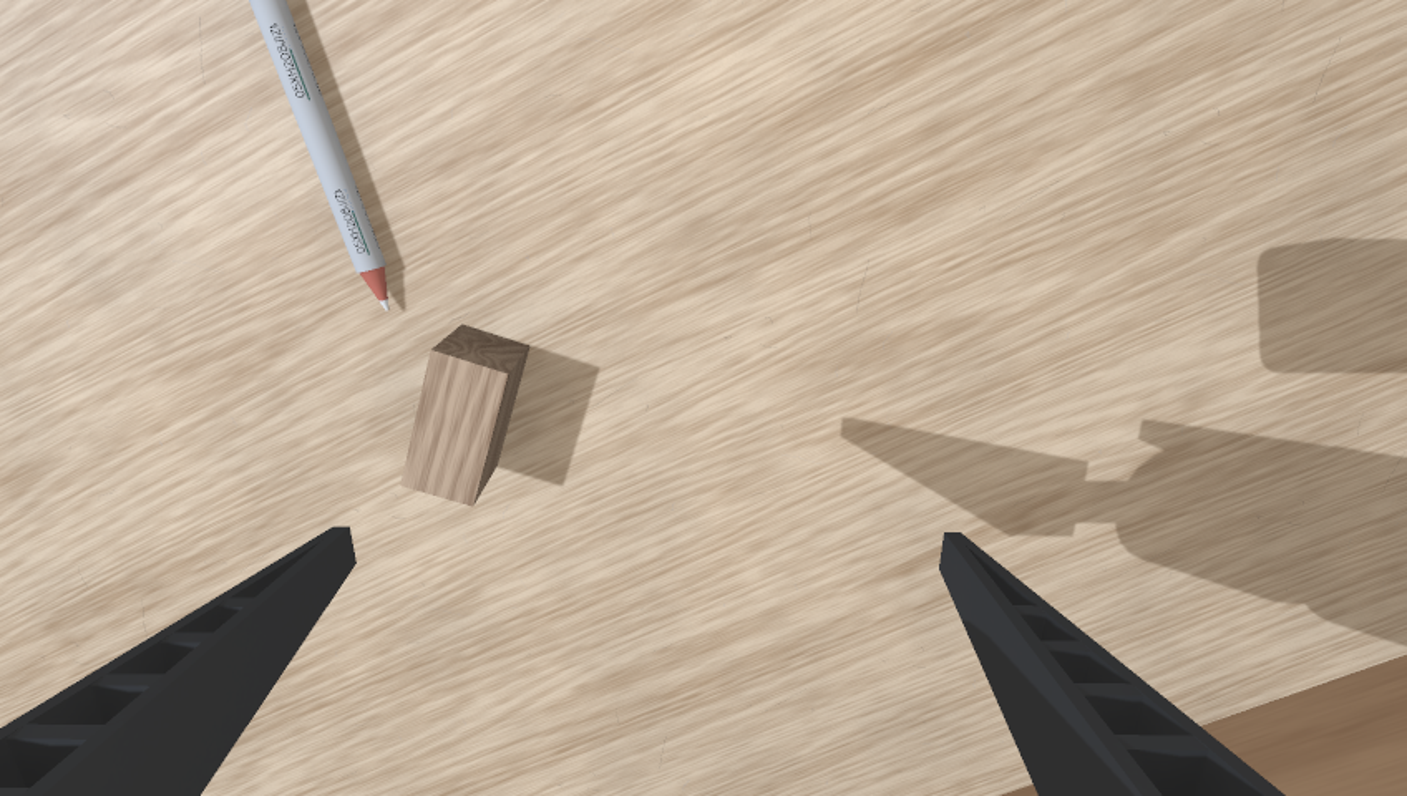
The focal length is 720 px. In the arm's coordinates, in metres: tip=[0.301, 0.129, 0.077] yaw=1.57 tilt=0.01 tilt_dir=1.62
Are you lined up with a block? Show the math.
Block: at (463, 413)
Going straight down, the gripper lands at: (672, 330)
Gap right in the image ≈ -0.071 m
Gap up in the image ≈ -0.021 m
Image right, in the arm's axes = (cos(yaw), sin(yaw)) = (cos(1.57), sin(1.57)) = (0.001, 1.000)
Image up, in the arm's axes = (-sin(yaw), cos(yaw)) = (-1.000, 0.001)
Move = gap right × image right + gap up × image up = -0.071 × (0.001, 1.000) + (-0.021) × (-1.000, 0.001) = (0.021, -0.071) m
Target = tip + move = (0.301, 0.129) + (0.021, -0.071) = (0.322, 0.058) m
Length of the move = √(0.021² + (-0.071)²) = 0.074 m
Lined up (within 0.02 m)? 0.074 ≥ 0.02, so no
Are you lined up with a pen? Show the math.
Pen: at (322, 141)
Going straight down, the gripper lands at: (672, 330)
Gap right in the image ≈ -0.115 m
Gap up in the image ≈ 0.067 m
Image right, in the arm's axes = (cos(yaw), sin(yaw)) = (cos(1.57), sin(1.57)) = (0.001, 1.000)
Image up, in the arm's axes = (-sin(yaw), cos(yaw)) = (-1.000, 0.001)
Move = gap right × image right + gap up × image up = -0.115 × (0.001, 1.000) + 0.067 × (-1.000, 0.001) = (-0.067, -0.115) m
Target = tip + move = (0.301, 0.129) + (-0.067, -0.115) = (0.234, 0.014) m
Length of the move = √((-0.067)² + (-0.115)²) = 0.133 m
Lined up (within 0.02 m)? 0.133 ≥ 0.02, so no
